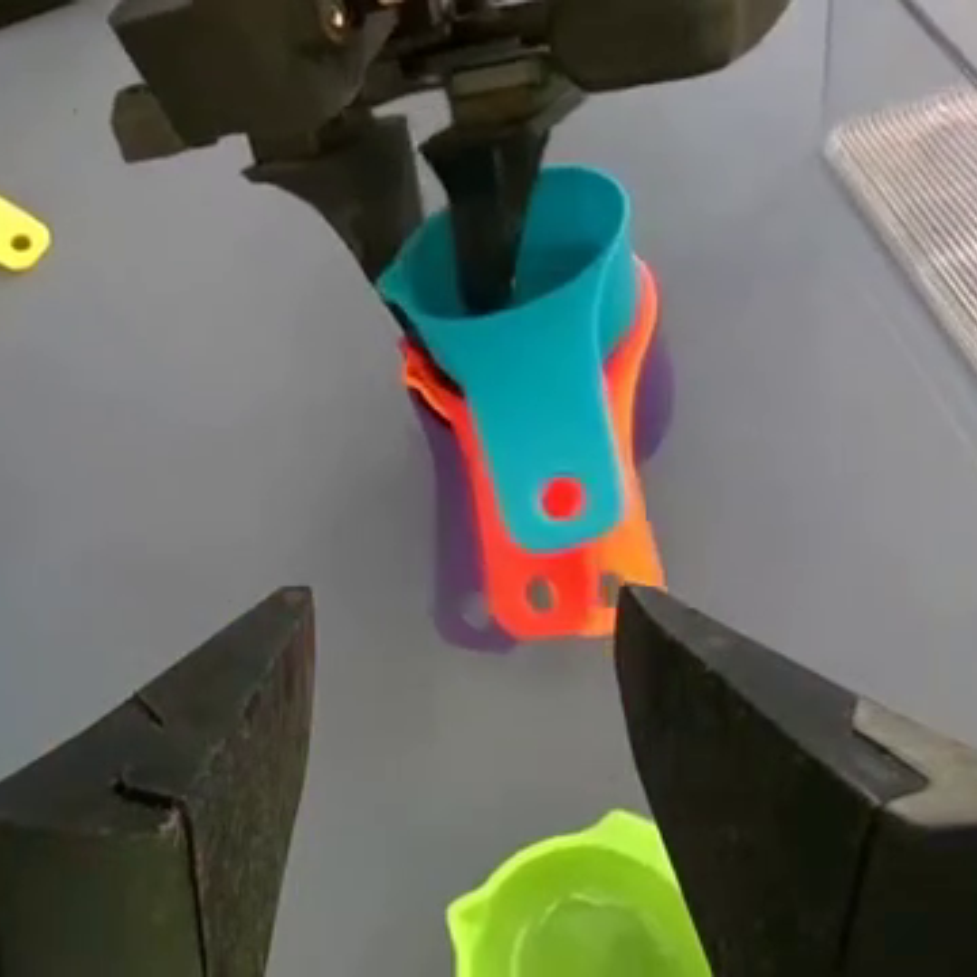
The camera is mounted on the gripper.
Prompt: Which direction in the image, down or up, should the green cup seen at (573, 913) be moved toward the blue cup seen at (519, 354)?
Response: up

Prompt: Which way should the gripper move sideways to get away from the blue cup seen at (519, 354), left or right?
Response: left

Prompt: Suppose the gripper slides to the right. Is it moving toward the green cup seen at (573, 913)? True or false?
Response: true

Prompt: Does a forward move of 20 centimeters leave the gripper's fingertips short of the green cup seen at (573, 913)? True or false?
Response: false

